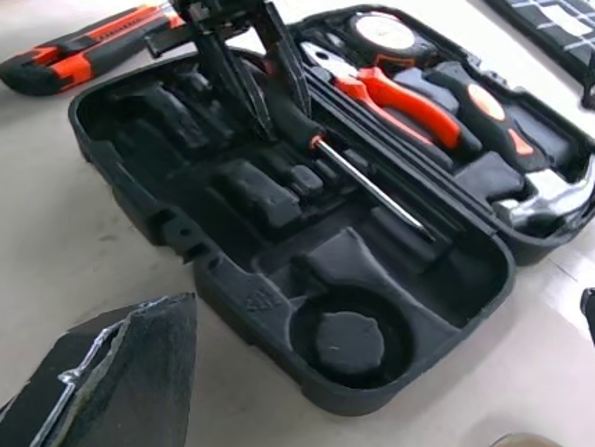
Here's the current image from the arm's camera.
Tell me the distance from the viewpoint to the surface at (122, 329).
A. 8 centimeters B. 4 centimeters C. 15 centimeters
A

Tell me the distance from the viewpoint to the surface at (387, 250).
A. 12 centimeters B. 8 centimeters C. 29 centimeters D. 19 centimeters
C

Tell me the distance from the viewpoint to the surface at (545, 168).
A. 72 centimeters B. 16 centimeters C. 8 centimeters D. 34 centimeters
D

